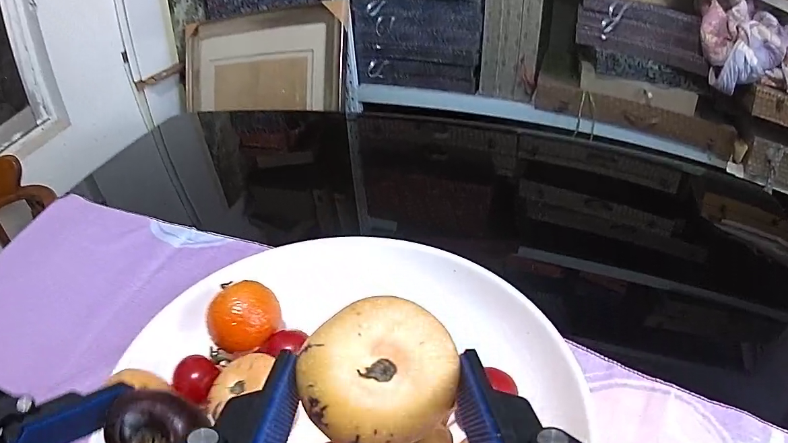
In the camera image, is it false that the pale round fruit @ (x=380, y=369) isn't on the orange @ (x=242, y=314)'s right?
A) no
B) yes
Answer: B) yes
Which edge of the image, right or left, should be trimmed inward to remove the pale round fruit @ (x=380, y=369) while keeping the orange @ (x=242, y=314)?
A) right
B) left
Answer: A) right
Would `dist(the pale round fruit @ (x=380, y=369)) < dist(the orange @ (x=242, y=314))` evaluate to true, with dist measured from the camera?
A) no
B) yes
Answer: B) yes
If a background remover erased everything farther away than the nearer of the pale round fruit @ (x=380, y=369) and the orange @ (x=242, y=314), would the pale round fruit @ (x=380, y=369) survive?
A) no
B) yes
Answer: B) yes
